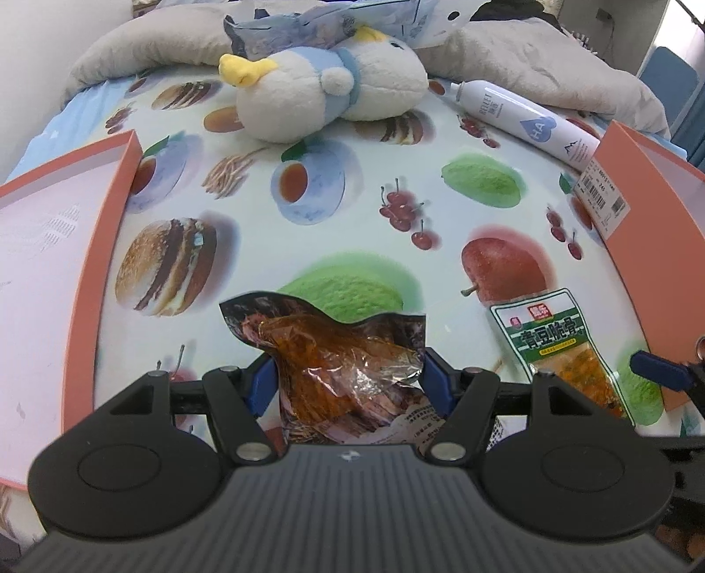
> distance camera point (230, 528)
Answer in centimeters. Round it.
4cm.
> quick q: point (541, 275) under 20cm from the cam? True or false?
False.
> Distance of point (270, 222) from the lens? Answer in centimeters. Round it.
26cm.
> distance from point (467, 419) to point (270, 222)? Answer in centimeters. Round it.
23cm.
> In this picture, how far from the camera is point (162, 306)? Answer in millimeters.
210mm.
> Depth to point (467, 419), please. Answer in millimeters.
71mm.
